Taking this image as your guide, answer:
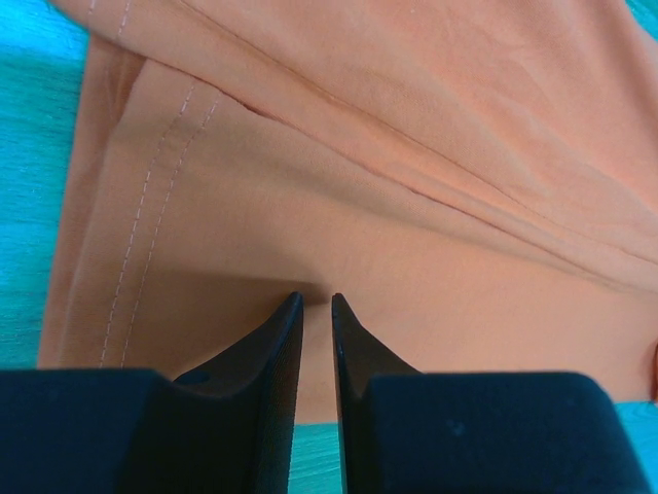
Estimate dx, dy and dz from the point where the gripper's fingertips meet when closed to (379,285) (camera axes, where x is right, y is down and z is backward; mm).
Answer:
(27, -5, -20)

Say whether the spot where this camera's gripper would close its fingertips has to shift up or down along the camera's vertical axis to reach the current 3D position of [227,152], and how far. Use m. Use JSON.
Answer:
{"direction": "up", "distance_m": 0.048}

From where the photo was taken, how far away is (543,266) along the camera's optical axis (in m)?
0.213

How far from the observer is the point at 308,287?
0.153 m

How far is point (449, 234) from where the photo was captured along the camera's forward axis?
0.173 m

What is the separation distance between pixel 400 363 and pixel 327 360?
88mm

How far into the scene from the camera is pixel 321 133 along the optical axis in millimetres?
131

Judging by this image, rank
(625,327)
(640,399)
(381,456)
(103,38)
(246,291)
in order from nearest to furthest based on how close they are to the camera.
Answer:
(381,456) → (103,38) → (246,291) → (625,327) → (640,399)

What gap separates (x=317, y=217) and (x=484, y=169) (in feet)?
0.250

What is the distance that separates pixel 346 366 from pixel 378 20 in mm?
110

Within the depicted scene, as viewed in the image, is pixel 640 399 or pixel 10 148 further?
pixel 640 399

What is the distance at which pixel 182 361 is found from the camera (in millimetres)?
139

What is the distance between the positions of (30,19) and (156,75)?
0.095 feet

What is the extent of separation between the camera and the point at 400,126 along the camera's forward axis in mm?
144

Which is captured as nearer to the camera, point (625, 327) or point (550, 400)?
point (550, 400)

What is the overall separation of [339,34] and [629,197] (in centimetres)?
18.8

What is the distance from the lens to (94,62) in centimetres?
10.1

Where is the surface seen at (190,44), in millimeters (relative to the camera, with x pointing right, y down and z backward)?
(-37, -55, -106)

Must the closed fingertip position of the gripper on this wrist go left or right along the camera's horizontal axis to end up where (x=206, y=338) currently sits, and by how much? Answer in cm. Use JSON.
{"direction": "left", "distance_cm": 3.8}

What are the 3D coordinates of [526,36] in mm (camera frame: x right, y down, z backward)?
(79, -87, -161)

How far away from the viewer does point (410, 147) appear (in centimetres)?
15.1

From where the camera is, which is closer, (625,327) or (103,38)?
(103,38)

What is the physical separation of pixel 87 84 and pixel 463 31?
4.95 inches

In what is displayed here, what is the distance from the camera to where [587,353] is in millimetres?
268

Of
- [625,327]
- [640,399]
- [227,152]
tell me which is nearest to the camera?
[227,152]

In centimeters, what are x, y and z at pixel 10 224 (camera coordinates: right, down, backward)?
(-8.5, -0.7, -10.5)

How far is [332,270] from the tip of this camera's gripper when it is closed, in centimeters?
1.5
